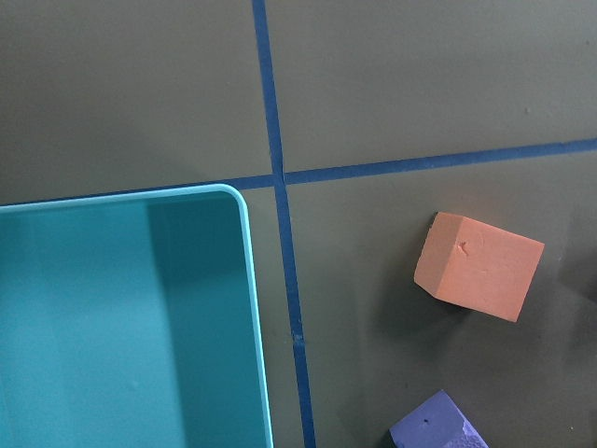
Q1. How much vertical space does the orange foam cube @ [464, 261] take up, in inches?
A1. 2.4 inches

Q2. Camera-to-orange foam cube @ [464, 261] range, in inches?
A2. 12.0 inches

